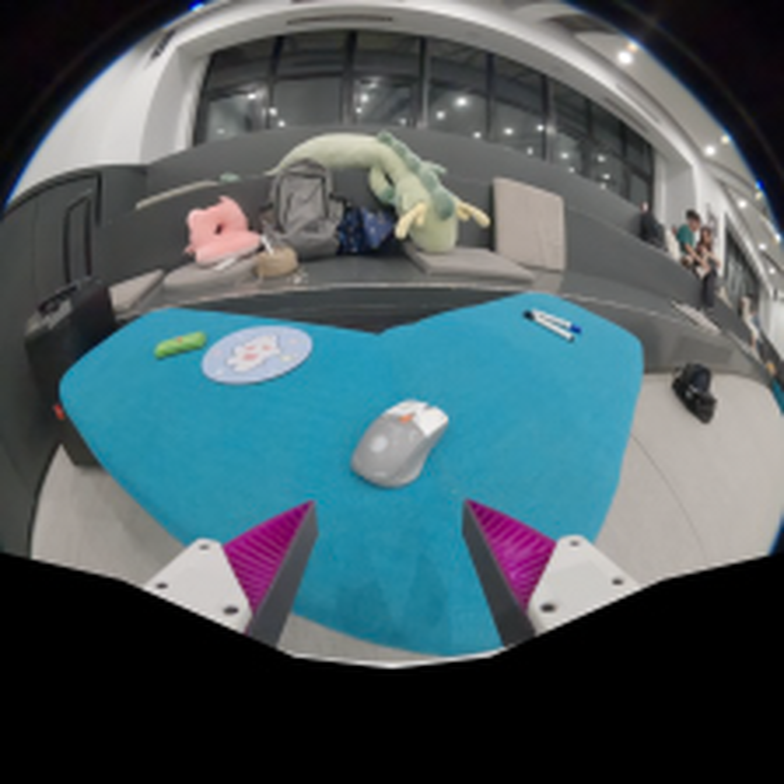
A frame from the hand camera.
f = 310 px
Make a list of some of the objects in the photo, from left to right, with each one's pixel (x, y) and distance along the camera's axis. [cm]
green object: [180, 344], 47.3 cm
beige cushion: [190, 281], 82.2 cm
pink neck pillow: [218, 232], 102.2 cm
round blue mouse pad: [246, 355], 47.8 cm
gray backpack: [306, 215], 102.2 cm
dark blue bag: [351, 236], 114.2 cm
dark blue bag: [379, 225], 108.9 cm
gray computer mouse: [393, 449], 28.8 cm
green dragon plush toy: [428, 215], 99.2 cm
beige cushion: [467, 260], 109.4 cm
beige cushion: [526, 218], 128.4 cm

